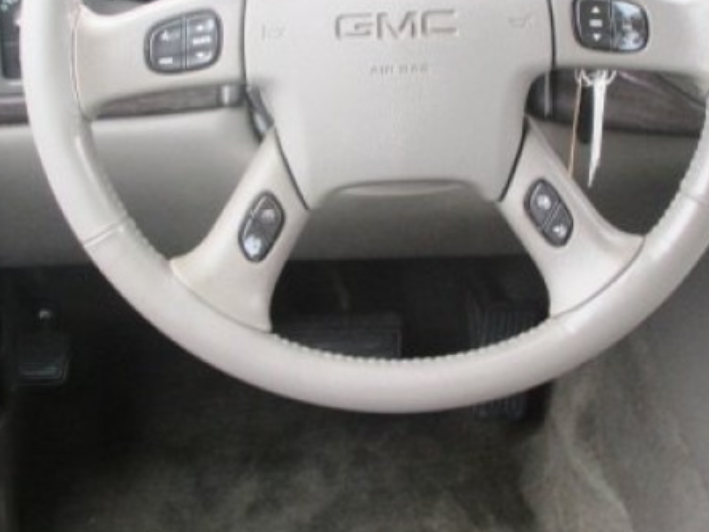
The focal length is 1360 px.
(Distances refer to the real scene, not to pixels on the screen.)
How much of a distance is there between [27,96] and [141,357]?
1267 mm

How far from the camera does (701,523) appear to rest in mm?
1715

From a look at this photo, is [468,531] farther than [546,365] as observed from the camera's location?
Yes

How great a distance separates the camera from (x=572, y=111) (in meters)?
1.37

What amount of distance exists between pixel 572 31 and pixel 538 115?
12 centimetres

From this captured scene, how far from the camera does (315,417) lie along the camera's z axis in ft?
7.36

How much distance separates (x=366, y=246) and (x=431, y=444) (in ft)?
2.00

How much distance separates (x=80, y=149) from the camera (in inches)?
41.1

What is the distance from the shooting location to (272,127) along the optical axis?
44.9 inches

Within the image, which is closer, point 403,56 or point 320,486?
point 403,56

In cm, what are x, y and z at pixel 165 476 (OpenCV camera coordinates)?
(-30, 33, 218)

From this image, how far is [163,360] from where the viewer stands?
2.27 m

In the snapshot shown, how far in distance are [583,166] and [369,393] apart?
50cm

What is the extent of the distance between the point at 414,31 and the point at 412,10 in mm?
16

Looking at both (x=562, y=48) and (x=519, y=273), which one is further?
(x=519, y=273)

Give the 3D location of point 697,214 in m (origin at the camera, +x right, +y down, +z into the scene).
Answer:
(0.28, -0.04, 1.09)

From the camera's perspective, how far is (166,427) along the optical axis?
224 centimetres

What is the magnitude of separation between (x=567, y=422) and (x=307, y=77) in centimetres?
115

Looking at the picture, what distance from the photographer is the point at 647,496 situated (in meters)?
1.87

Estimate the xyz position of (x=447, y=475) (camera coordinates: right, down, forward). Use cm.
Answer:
(15, 33, 217)

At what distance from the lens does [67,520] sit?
83.5 inches
